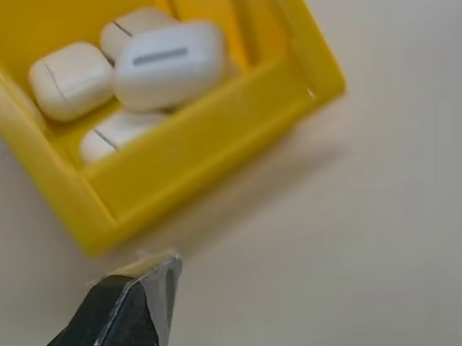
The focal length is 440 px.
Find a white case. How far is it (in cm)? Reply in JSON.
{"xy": [71, 79], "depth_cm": 22.0}
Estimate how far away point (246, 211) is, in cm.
19.4
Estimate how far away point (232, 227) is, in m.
0.189
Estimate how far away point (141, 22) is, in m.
0.229
